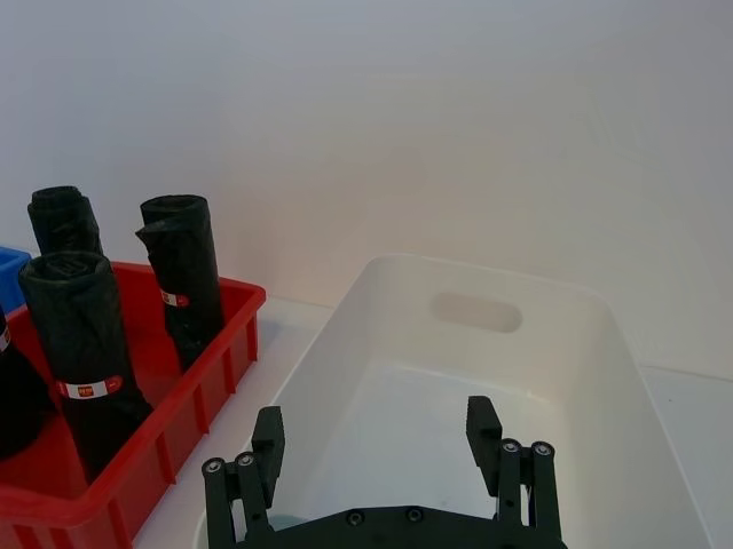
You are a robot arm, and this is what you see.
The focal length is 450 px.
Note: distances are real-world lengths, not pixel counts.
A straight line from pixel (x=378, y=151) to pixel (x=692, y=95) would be 25.7 cm long.
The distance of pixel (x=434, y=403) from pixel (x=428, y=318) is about 7.3 cm.
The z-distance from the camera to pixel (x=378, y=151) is 42.9 cm.
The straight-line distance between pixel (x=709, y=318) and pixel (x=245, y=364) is 44.2 cm.
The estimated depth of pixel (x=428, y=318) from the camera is 40.4 cm.
